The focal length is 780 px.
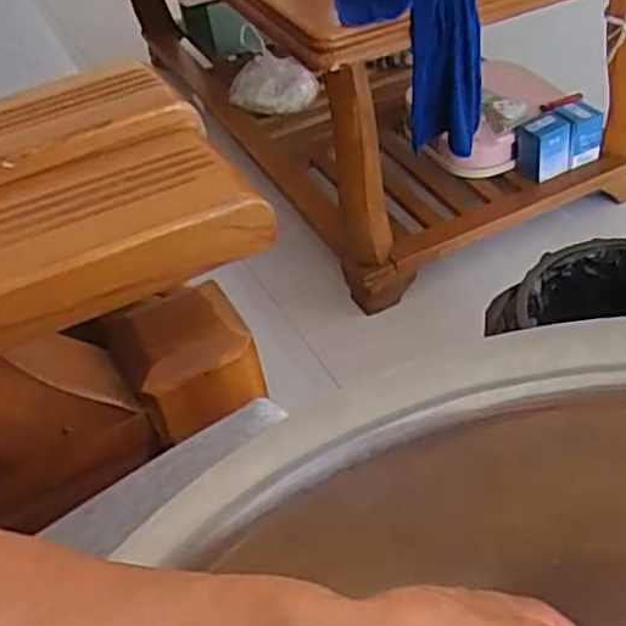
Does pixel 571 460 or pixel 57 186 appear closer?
pixel 571 460

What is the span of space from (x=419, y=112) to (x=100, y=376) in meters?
0.626

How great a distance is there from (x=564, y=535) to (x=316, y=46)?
28.48 inches

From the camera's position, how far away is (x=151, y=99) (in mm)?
537

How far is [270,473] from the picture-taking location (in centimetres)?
31.4

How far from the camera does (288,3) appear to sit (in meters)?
1.342

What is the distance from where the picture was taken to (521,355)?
0.296 m

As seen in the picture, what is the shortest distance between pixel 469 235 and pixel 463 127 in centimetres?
21.2

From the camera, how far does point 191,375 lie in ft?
1.720

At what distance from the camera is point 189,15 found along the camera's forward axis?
5.628ft

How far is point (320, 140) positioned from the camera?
1.405 meters

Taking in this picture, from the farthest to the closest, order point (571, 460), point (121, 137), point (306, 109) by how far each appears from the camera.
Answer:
point (306, 109)
point (121, 137)
point (571, 460)

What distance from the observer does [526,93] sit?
1.437 meters

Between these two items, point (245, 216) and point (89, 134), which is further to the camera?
point (89, 134)

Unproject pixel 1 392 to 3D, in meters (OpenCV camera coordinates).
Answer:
(-0.177, 0.045, 0.465)

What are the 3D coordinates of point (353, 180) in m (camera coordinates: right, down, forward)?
(0.056, -0.179, 1.054)

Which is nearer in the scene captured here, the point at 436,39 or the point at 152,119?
the point at 152,119

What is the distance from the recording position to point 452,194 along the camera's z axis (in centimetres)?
126.3

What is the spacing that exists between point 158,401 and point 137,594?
0.278 metres

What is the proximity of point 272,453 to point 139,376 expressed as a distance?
0.753 feet

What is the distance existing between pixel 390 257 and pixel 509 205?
0.230 m

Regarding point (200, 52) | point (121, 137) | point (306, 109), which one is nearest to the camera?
point (121, 137)

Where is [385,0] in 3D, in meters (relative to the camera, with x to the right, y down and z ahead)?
(0.088, -0.379, 0.930)
